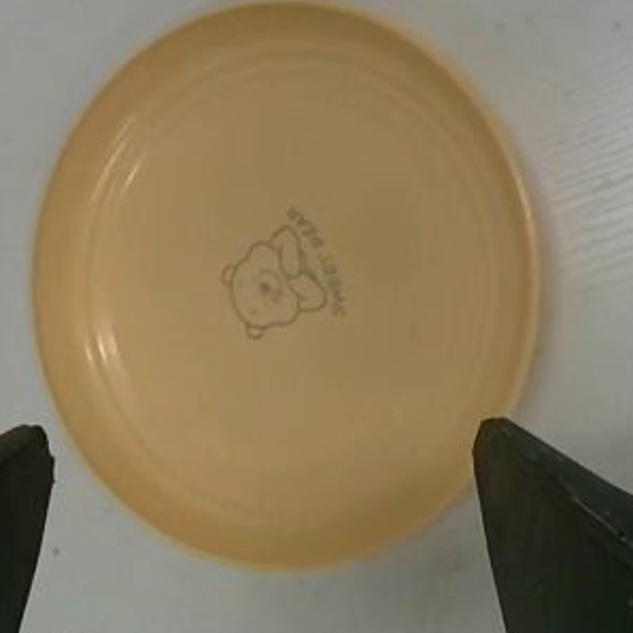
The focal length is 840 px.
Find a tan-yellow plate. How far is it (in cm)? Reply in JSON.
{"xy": [283, 255], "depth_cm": 29.7}
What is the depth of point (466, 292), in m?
0.27
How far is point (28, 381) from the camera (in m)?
0.37
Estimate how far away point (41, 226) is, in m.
0.33
